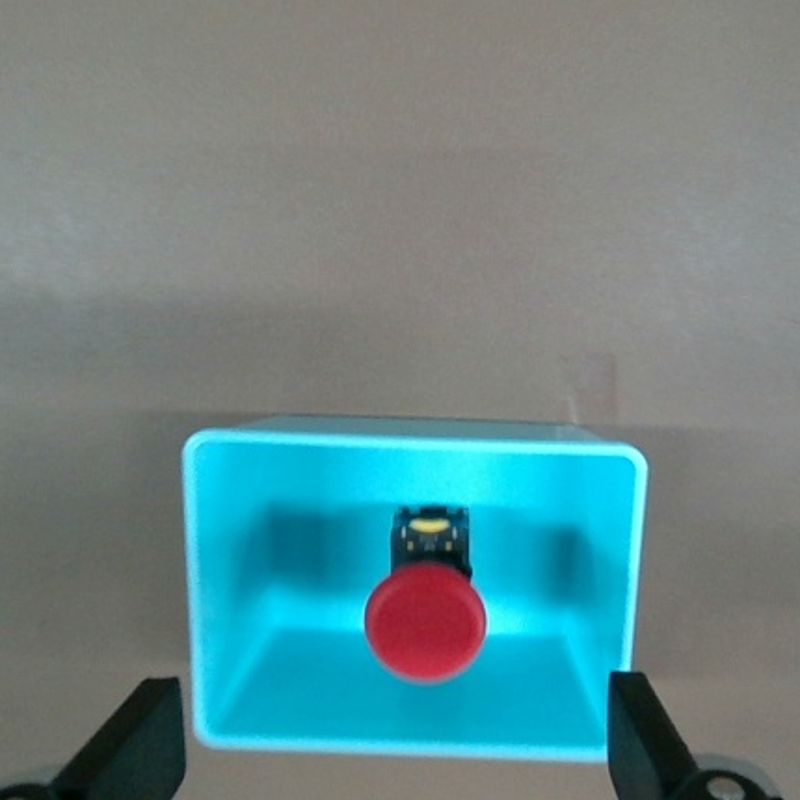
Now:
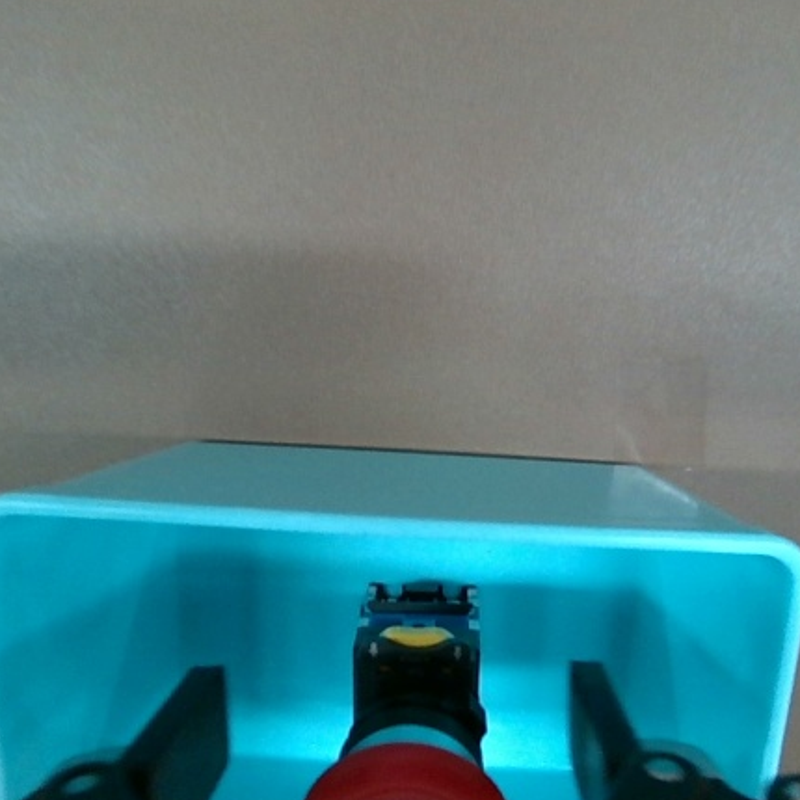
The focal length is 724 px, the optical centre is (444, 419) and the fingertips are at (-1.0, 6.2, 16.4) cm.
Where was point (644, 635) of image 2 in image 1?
[577, 552]
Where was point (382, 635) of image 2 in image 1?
[408, 525]
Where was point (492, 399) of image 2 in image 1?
[475, 384]
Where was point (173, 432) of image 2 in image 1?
[271, 409]
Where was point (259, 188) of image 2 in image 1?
[324, 253]
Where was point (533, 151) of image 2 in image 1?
[497, 225]
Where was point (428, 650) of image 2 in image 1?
[437, 533]
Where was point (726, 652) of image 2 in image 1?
[607, 544]
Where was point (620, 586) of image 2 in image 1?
[562, 525]
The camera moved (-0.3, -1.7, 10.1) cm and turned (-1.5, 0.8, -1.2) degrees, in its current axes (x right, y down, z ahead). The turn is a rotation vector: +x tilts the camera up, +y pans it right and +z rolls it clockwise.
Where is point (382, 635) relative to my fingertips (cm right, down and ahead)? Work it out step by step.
Match in image 1: (408, 525)
Lens distortion: small
Corrected for the turn = (408, 525) rotated by (1.5, -0.8, 1.2) degrees = (396, 505)
Shift in y = 505 − 635 = -130 px
Pixels from centre = 505 − 419 = 86 px
Depth = (focal length × move down − pixels from centre × move ahead) / shift = (724 × (-1.7) − 86 × 10.1) / (-130) = (-1230.8 − 868.6) / (-130) = -2099.4 / (-130) = 16.1 cm
Right of the camera = (x − centre x) × depth / focal length = (382 − 444) × 16.1 / 724 = -1.4 cm
Down from the camera = (y − centre y) × depth / focal length = (635 − 419) × 16.1 / 724 = 4.8 cm
Offset = (right, down, depth) − fingertips = (-1.4, 4.8, 16.1) − (-1.0, 6.2, 16.4) = (-0.4, -1.4, -0.3) cm
Between the fingers? maybe
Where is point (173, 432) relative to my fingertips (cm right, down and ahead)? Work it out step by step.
Match in image 1: (271, 409)
Lens distortion: small
Corrected for the turn = (271, 409) rotated by (1.5, -0.8, 1.2) degrees = (261, 386)
Shift in x = 261 − 173 = 88 px
Pixels from centre = 261 − 444 = -183 px
Depth = (focal length × move right − pixels from centre × move ahead) / shift = (724 × (-0.3) − (-183) × 10.1) / 88 = (-217.2 − (-1848.3)) / 88 = 1631.1 / 88 = 18.5 cm
Right of the camera = (x − centre x) × depth / focal length = (173 − 444) × 18.5 / 724 = -6.9 cm
Down from the camera = (y − centre y) × depth / focal length = (432 − 419) × 18.5 / 724 = 0.3 cm
Offset = (right, down, depth) − fingertips = (-6.9, 0.3, 18.5) − (-1.0, 6.2, 16.4) = (-5.9, -5.9, 2.1) cm
Between the fingers? no
